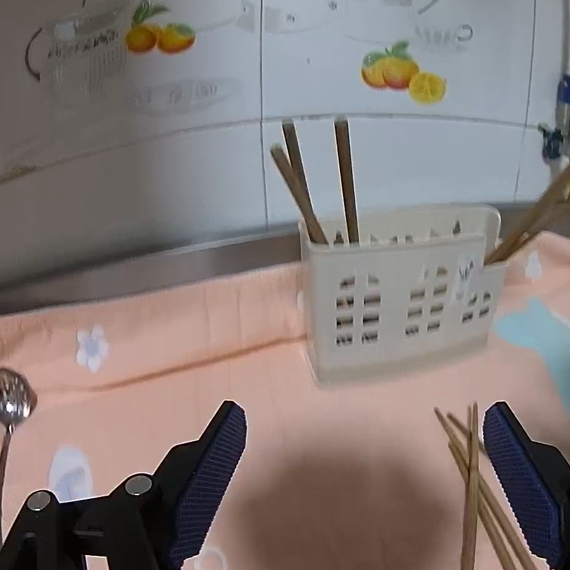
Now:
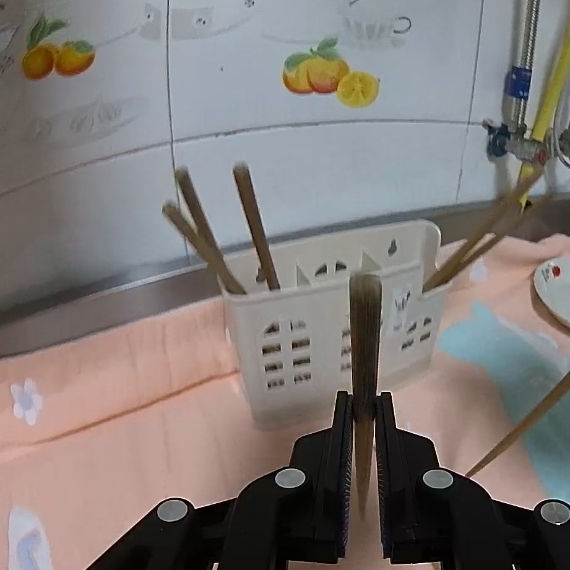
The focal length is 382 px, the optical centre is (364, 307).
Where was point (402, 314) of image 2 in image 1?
[464, 284]
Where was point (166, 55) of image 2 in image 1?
[259, 44]
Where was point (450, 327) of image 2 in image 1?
[505, 315]
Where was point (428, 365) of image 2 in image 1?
[485, 343]
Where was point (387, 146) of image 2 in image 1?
[452, 142]
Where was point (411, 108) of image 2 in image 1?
[474, 109]
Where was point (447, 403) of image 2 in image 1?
[502, 379]
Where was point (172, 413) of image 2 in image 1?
[238, 370]
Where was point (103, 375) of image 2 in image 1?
[174, 328]
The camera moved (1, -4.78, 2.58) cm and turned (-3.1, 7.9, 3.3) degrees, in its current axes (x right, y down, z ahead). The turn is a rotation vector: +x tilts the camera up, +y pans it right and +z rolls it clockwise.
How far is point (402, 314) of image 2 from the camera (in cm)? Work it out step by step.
Same point in image 1: (464, 284)
Lens distortion: small
Corrected for the turn = (464, 284) rotated by (3.1, -7.9, -3.3) degrees = (408, 260)
Shift in y = 260 - 314 = -54 px
Pixels from centre = 260 - 307 = -47 px
Depth = (focal length × move down - pixels from centre × move ahead) / shift = (382 × (-4.78) - (-47) × 2.58) / (-54) = (-1825.96 - (-121.26)) / (-54) = -1704.7 / (-54) = 31.6 cm
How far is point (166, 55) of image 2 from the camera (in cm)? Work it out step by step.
Same point in image 1: (259, 44)
Lens distortion: too large to triangulate
Depth by eye ≈ 22.0 cm
